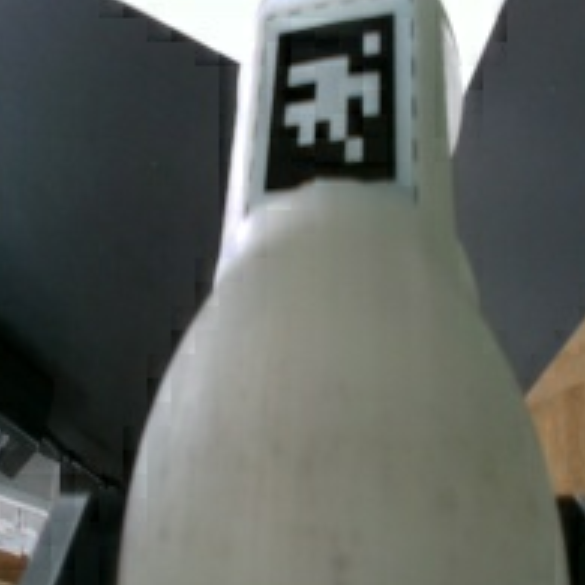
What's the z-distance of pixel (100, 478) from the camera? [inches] 16.4 inches.
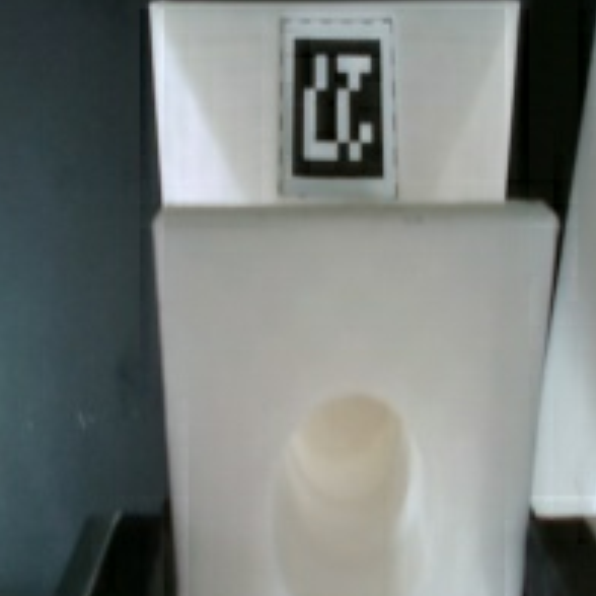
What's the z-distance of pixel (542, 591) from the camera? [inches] 2.9 inches.
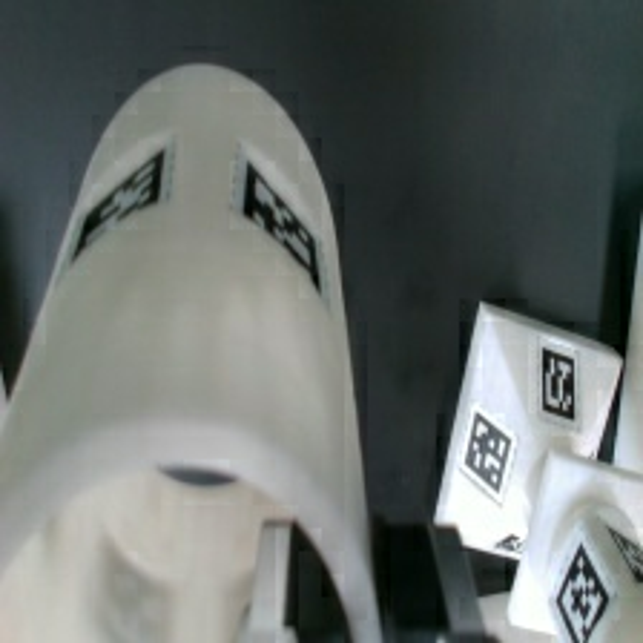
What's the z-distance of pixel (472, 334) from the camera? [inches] 10.3 inches.
